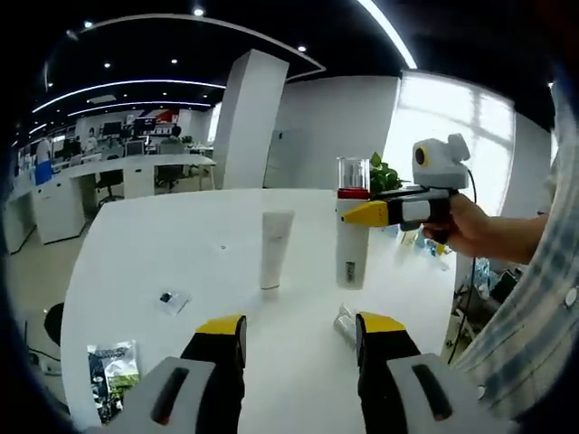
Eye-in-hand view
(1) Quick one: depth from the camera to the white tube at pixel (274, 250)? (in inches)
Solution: The white tube at pixel (274, 250) sits about 13.0in away.
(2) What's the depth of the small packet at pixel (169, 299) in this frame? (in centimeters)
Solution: Approximately 29.6cm.
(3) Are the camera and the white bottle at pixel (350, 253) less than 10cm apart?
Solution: nope
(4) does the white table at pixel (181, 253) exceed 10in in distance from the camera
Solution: yep
